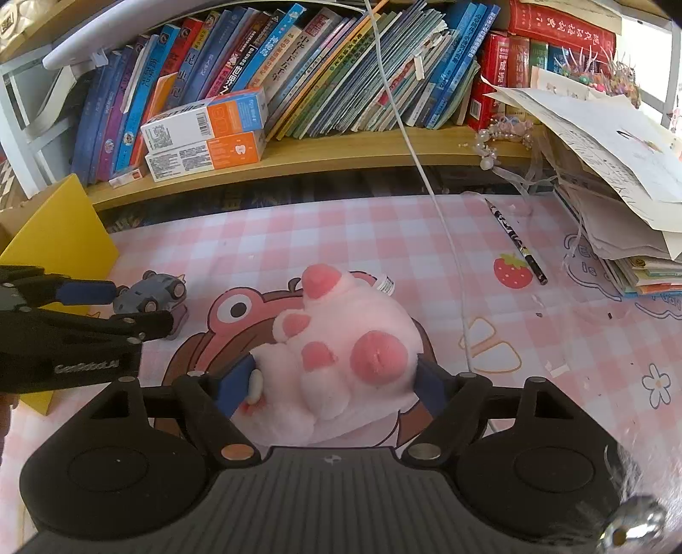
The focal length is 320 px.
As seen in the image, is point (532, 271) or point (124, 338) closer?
point (124, 338)

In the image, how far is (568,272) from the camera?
23.4 centimetres

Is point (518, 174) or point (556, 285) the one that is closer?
point (556, 285)

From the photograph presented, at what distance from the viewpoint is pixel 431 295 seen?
23.7cm

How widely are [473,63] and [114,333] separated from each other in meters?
0.435

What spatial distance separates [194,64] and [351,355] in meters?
0.379

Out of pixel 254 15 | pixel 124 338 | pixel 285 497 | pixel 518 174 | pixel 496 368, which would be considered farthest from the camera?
pixel 518 174

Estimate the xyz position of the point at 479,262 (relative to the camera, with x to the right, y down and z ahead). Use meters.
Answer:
(0.129, -0.018, 0.254)

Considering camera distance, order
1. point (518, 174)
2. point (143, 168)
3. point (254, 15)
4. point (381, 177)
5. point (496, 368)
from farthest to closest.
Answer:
point (381, 177)
point (143, 168)
point (518, 174)
point (254, 15)
point (496, 368)

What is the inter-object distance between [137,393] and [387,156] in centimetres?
32.4

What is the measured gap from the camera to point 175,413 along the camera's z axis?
0.078 m

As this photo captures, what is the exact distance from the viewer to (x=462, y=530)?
0.035m

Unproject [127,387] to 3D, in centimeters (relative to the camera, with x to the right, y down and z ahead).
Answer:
(-5.8, 3.0, 7.4)

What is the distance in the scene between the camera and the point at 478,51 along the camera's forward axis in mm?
281

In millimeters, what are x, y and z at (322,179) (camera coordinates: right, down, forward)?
(-12, -169, 496)

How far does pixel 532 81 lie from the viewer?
0.919 feet

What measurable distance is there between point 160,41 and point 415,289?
0.403 metres

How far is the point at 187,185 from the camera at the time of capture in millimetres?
341

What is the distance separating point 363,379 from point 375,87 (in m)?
0.338

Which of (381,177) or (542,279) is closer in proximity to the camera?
(542,279)

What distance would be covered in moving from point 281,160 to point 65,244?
25.2cm

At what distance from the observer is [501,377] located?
0.184 m

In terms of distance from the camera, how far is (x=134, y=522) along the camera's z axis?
32mm
